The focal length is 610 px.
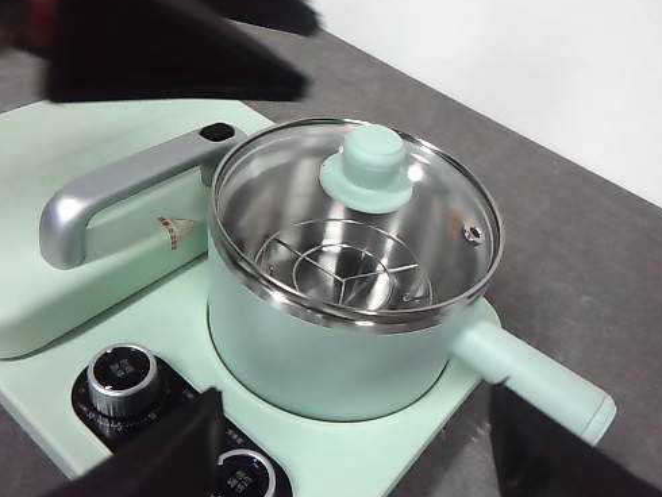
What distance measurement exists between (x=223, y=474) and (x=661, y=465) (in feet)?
0.99

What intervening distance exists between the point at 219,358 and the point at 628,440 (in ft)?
0.94

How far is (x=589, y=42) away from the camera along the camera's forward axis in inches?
24.27

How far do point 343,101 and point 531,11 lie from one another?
0.719 feet

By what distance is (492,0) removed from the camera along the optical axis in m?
0.66

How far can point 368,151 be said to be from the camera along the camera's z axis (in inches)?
11.40

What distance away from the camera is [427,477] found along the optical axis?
373 mm

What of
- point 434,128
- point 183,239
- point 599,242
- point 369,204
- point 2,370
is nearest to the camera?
point 369,204

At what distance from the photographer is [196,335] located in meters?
0.36

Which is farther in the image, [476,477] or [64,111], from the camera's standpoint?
[64,111]

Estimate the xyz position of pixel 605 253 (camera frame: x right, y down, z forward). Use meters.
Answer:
(0.257, 0.004, 0.562)

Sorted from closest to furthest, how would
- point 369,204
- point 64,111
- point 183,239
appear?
point 369,204
point 183,239
point 64,111

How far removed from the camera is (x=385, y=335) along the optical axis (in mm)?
279

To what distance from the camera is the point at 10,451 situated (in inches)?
13.72

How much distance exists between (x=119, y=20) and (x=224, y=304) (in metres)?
0.16

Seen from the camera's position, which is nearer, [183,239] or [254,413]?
[254,413]

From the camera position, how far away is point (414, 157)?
354 mm

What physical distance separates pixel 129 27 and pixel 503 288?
388mm

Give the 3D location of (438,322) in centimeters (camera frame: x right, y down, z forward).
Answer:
(5.1, 3.5, 28.7)

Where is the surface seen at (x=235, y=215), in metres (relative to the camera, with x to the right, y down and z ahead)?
(-0.052, -0.018, 0.336)

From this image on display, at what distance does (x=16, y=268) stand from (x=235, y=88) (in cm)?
19.0

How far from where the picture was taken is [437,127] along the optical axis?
2.235 feet

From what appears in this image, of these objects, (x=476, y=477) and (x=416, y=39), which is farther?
(x=416, y=39)
